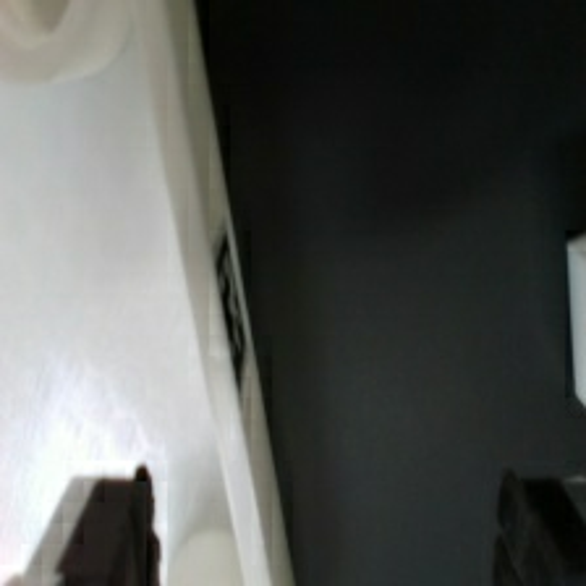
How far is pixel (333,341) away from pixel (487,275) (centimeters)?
about 4.8 centimeters
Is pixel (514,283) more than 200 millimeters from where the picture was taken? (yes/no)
no
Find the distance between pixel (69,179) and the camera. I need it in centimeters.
about 11.0 centimeters
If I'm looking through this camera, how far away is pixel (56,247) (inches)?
about 4.5 inches
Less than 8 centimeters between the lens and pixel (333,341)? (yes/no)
no
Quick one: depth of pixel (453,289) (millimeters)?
about 127 millimeters
